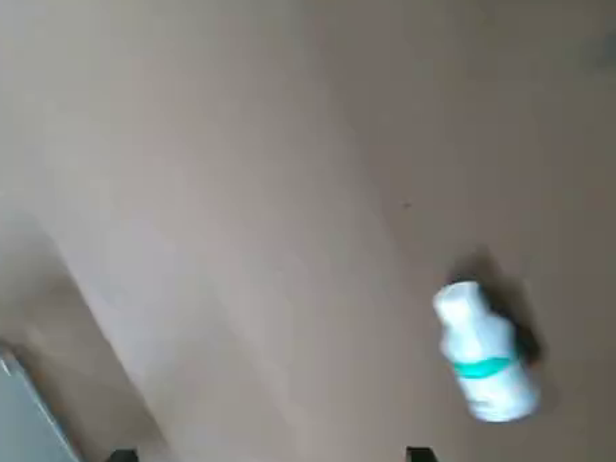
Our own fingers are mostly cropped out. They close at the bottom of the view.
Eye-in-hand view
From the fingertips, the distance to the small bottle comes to 23.7cm.
